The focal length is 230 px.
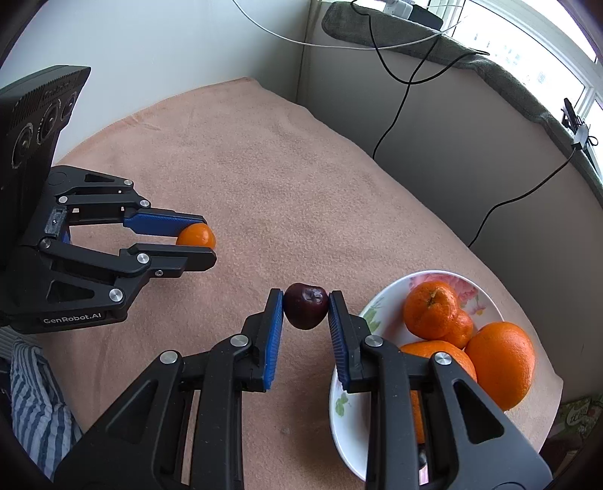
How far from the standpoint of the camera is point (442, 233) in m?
0.23

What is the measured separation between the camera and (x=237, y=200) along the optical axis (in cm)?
21.4

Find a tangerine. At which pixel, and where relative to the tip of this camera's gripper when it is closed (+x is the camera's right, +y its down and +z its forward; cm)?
[433,310], offset (8.1, 1.0, -0.5)

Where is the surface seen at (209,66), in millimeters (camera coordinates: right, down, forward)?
(-168, -309, 310)

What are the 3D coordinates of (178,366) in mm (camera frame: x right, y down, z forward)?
(-42, 44, 62)

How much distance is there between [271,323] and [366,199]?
18.3 centimetres

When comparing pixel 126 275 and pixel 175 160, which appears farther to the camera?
pixel 175 160

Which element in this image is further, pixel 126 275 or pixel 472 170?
pixel 472 170

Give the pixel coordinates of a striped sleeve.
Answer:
(34, 396)

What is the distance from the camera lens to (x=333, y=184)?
0.795ft

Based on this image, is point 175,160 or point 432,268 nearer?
point 432,268

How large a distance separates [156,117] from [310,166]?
26.9cm

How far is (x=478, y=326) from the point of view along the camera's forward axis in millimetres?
153

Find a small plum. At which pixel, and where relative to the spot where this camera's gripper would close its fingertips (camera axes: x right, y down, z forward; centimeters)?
(305, 310), offset (0.0, -0.1, -1.9)

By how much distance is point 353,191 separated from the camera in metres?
0.24

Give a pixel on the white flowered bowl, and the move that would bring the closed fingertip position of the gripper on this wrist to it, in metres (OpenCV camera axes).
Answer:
(340, 410), offset (0.021, 0.065, -0.021)

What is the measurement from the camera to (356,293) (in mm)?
181

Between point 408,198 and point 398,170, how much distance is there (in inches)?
6.78

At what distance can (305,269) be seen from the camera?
186 mm

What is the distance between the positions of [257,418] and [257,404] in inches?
0.42

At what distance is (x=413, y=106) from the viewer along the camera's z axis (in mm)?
302
